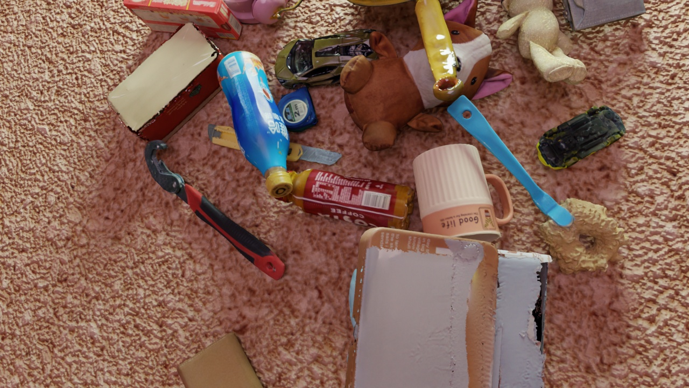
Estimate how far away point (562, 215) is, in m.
0.525
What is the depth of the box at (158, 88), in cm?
69.8
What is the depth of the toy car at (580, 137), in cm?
57.9
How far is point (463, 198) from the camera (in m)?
0.534
